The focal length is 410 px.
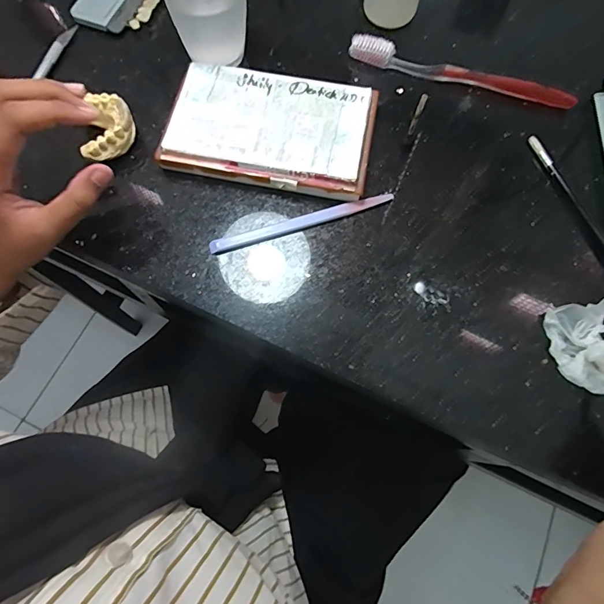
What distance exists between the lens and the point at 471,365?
0.273 metres

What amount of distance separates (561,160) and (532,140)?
0.028m

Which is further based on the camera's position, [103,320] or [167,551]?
[103,320]

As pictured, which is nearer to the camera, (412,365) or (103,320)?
(412,365)

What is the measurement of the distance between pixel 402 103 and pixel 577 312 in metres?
0.211

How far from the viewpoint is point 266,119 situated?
0.309 m

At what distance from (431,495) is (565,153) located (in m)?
0.345

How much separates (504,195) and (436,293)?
3.92 inches

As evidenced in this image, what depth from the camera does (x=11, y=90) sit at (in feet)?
0.729

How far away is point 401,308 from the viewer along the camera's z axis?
0.935 ft

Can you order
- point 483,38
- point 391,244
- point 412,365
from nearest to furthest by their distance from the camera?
point 412,365 → point 391,244 → point 483,38

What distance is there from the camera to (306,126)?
0.306 metres

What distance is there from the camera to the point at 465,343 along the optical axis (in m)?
0.277

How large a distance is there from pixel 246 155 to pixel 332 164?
0.205 ft

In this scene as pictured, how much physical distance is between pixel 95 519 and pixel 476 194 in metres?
0.323

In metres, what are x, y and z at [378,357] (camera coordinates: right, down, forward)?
(0.051, 0.037, 0.273)

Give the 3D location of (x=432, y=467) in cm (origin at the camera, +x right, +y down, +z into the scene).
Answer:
(13.3, 17.0, 42.1)

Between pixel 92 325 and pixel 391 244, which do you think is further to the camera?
pixel 92 325

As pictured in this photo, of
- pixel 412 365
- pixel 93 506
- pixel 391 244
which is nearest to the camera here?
pixel 93 506

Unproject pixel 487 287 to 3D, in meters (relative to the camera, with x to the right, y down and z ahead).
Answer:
(0.131, -0.010, 0.290)

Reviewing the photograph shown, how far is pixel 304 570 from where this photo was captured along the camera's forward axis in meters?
0.387

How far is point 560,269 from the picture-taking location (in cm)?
29.4

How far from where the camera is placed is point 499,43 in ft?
1.635
